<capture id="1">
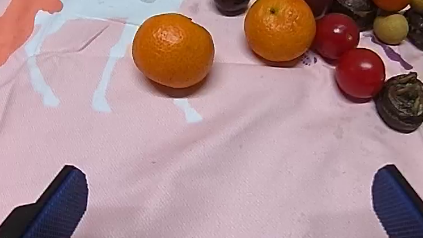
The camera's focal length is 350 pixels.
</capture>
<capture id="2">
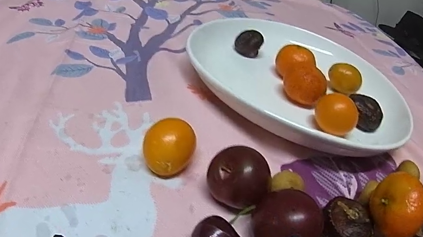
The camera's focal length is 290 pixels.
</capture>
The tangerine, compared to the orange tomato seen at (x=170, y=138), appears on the right side in the image.
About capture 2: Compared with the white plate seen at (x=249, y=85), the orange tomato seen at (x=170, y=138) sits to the left in the photo.
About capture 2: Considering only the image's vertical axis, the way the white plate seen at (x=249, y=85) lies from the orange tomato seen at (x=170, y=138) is up.
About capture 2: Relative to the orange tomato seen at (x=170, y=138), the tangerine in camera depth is farther.
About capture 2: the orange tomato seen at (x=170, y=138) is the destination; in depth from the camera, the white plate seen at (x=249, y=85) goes closer
